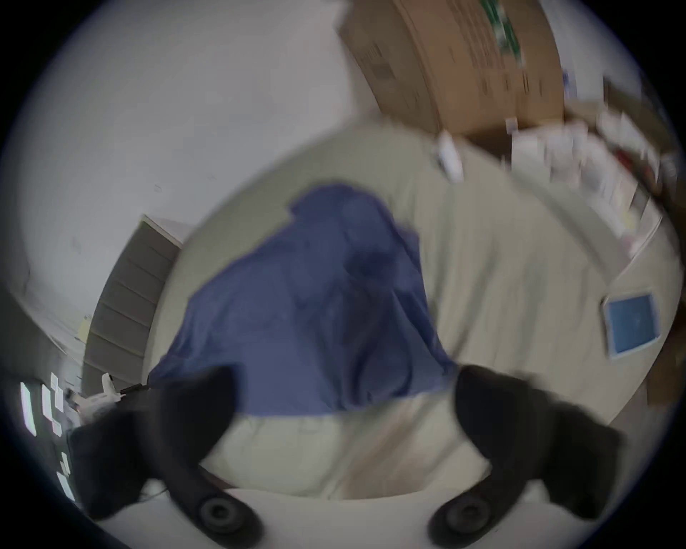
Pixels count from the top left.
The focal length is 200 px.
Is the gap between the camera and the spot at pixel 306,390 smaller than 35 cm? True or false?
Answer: true
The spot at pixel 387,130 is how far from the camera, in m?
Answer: 0.529 m
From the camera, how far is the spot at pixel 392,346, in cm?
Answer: 20.5 cm
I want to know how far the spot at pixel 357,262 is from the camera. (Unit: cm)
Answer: 29.0 cm
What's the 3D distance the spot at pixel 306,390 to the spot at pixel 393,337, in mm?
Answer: 129 mm
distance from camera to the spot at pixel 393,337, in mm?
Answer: 210 mm
